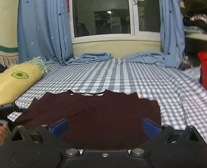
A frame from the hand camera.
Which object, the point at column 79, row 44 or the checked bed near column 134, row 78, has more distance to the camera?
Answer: the point at column 79, row 44
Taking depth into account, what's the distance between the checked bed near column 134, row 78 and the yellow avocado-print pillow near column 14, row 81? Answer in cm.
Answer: 86.9 cm
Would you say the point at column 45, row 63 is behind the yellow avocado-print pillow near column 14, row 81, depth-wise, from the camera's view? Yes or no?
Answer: yes
